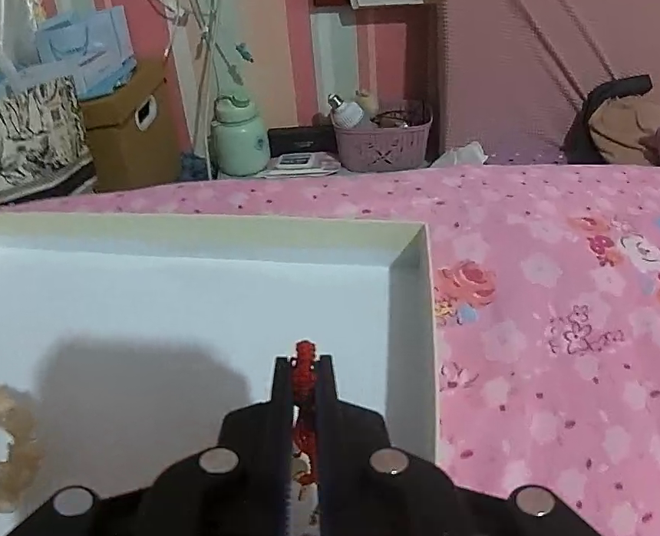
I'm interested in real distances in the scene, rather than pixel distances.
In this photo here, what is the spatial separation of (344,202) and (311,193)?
25 mm

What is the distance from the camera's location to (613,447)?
0.585 ft

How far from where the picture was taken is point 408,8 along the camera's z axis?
835 millimetres

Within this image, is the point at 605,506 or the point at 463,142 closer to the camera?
the point at 605,506

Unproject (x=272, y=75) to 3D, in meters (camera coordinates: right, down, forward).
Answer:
(-0.116, -0.396, 0.914)

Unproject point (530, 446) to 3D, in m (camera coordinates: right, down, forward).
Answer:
(0.091, 0.081, 0.189)

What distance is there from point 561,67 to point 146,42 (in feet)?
2.732

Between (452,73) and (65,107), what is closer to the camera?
(65,107)

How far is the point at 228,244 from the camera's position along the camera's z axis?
0.930 feet

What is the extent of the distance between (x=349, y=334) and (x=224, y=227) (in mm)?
98

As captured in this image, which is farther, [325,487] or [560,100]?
[560,100]

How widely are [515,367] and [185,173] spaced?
3.012 ft

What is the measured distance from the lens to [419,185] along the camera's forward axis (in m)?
0.333

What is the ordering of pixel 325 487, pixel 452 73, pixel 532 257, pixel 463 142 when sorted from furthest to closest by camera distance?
pixel 463 142, pixel 452 73, pixel 532 257, pixel 325 487

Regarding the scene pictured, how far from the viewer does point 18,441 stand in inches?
5.85

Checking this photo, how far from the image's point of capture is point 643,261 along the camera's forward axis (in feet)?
0.843

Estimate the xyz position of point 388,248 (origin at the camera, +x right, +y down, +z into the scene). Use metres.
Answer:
(0.034, -0.011, 0.272)

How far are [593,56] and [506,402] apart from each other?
85.7 centimetres

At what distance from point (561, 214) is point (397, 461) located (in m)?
0.276

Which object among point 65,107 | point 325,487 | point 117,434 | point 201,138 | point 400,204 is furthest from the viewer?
point 201,138

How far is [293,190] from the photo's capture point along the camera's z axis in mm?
332

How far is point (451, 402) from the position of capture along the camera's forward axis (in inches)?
8.40

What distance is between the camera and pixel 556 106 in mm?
822
